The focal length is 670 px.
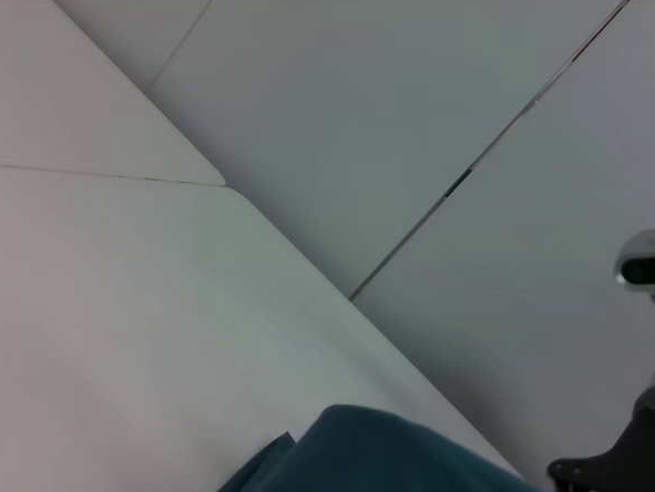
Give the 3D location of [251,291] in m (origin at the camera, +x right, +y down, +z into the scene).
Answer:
(-0.070, 0.043, 0.620)

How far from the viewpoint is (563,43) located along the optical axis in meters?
0.731

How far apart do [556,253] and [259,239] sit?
0.327 meters

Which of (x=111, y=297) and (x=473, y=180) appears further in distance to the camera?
(x=473, y=180)

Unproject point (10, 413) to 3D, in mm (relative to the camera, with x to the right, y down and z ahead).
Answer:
(-149, 79, 317)

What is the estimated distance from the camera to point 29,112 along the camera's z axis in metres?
0.594

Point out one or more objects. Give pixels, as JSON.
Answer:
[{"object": "shirt", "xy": [378, 464]}]

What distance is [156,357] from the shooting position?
435 mm

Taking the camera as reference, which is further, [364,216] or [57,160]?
[364,216]

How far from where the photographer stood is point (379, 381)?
0.669 metres

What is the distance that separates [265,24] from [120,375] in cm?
57.3

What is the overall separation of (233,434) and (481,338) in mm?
429

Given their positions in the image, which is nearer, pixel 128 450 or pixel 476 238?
pixel 128 450

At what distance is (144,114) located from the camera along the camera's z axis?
0.815 meters

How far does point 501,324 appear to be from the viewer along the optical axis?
775 millimetres

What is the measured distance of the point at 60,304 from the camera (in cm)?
40.9

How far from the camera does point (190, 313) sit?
1.674ft

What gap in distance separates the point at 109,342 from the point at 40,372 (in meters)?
0.063
